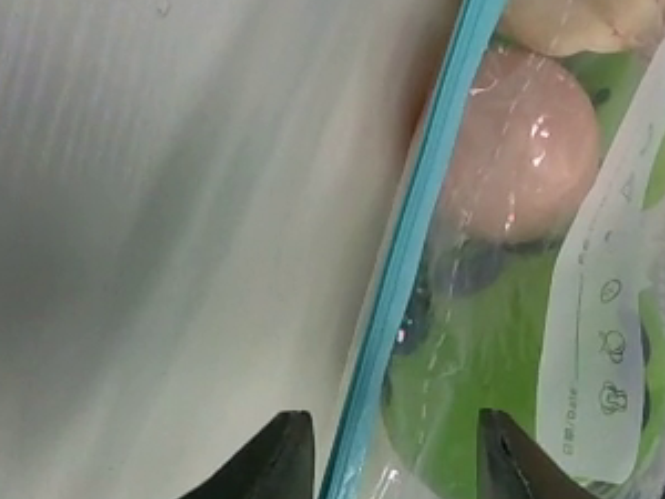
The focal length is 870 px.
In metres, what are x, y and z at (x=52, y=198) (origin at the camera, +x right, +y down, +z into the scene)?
(-0.040, -0.007, 0.127)

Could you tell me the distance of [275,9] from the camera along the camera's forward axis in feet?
0.511

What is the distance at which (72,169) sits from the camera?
0.421 feet

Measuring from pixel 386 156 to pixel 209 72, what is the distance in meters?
0.077

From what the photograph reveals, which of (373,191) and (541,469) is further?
(373,191)

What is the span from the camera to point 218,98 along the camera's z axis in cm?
15.1

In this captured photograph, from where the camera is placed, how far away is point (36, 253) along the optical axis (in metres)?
0.129

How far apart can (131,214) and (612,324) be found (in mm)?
119

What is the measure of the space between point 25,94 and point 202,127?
38 millimetres

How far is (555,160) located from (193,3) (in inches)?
3.70

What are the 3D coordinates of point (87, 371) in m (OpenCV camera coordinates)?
(-0.041, 0.021, 0.148)

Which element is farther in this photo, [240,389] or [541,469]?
[240,389]

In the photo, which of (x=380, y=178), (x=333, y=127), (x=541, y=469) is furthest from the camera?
(x=380, y=178)

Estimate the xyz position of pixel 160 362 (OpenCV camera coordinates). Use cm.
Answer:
(-3.2, 2.2, 16.5)

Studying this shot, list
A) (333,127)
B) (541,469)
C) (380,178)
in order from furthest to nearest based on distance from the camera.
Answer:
(380,178) → (333,127) → (541,469)

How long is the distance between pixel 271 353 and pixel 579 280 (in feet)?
0.244

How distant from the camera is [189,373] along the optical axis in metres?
0.175

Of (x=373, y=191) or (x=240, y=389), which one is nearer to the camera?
(x=240, y=389)

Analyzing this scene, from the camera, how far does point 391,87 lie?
0.203 m

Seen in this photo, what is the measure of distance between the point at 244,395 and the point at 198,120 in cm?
7.4

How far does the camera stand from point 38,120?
12.0cm

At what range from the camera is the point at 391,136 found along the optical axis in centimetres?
21.3

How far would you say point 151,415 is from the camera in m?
0.169
